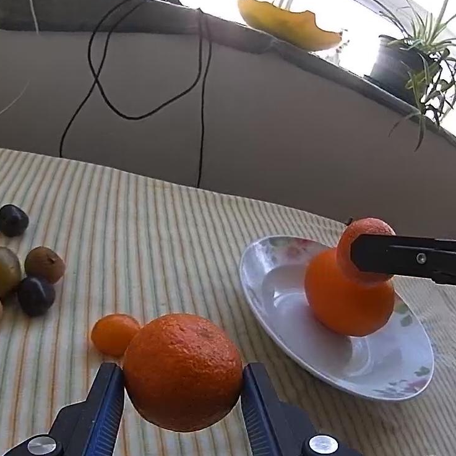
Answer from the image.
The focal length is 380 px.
Stitching this image onto the left end of a panorama, would the potted plant sit nearer the stitch line than the far edge?
Answer:
Yes
If you were aiming the camera, would you swing it left or right to put the potted plant dead centre?
Answer:
Right
Using a depth slice that isolates whichever of the potted plant and the mandarin at pixel (182, 372) is nearer, would the slice contain the mandarin at pixel (182, 372)?
Answer:
Yes
